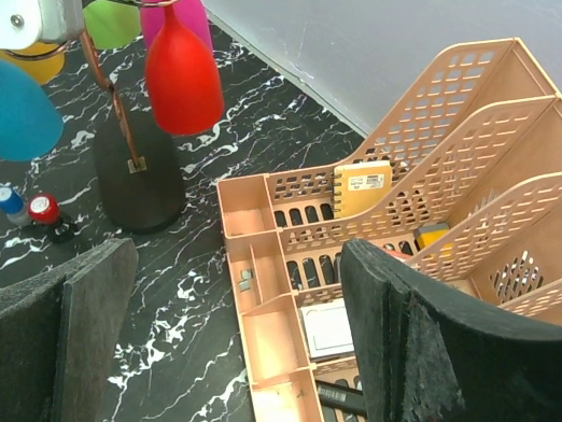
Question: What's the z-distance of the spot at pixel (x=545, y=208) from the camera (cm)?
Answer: It's roughly 41.7 centimeters from the lens.

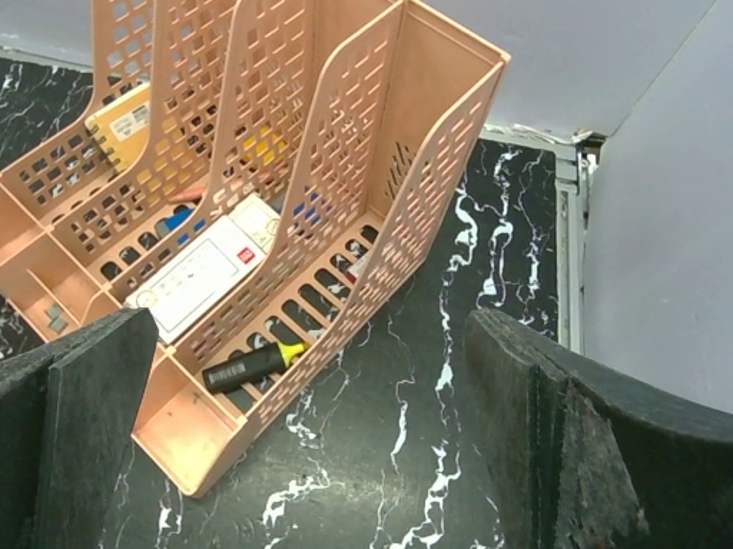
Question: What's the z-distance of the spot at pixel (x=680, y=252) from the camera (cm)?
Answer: It's roughly 48.0 centimeters from the lens.

